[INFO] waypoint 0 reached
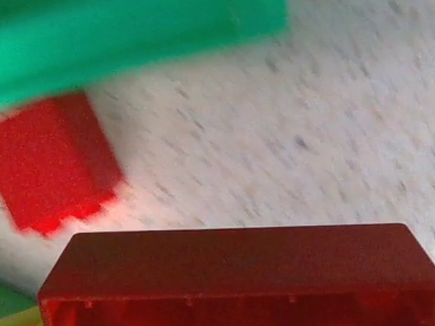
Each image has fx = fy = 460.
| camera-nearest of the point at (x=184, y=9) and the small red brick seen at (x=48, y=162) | The point at (x=184, y=9). |
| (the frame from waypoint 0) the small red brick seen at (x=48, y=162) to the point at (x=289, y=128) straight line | 8.6 centimetres. |
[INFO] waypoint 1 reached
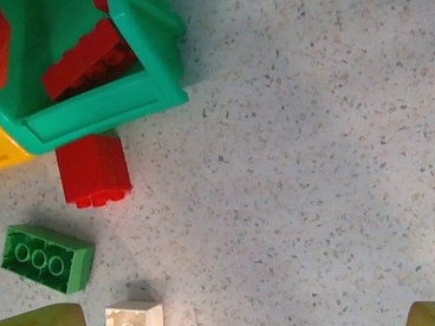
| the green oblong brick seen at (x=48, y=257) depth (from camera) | 32.6 centimetres. |
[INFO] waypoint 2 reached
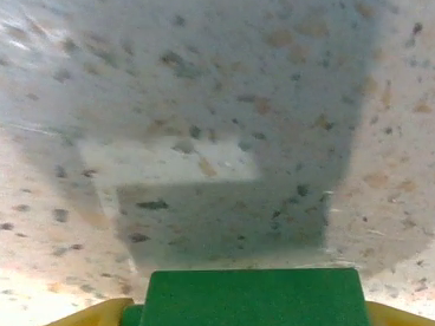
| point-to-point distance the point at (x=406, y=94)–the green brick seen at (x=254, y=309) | 4.3 centimetres. |
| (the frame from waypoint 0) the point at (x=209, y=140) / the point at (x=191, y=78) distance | 2.4 centimetres. |
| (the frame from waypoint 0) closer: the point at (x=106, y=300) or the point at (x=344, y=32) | The point at (x=106, y=300). |
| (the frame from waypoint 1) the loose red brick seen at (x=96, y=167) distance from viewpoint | 29.9 centimetres. |
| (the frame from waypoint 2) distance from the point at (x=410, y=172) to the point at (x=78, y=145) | 5.8 centimetres. |
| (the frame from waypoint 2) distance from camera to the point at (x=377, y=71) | 7.0 centimetres. |
